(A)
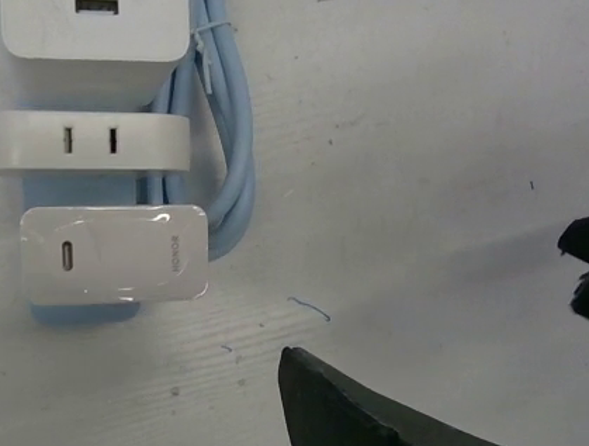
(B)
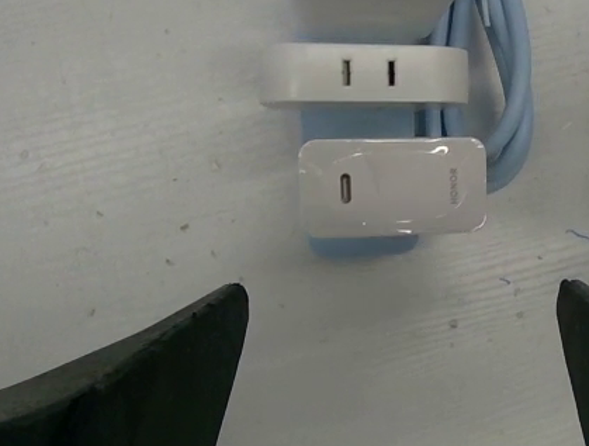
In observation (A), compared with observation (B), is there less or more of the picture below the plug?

Less

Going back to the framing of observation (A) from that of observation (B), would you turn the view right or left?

Right

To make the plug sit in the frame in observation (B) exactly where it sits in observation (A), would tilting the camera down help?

No

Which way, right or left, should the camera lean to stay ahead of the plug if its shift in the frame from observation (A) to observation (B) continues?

Right

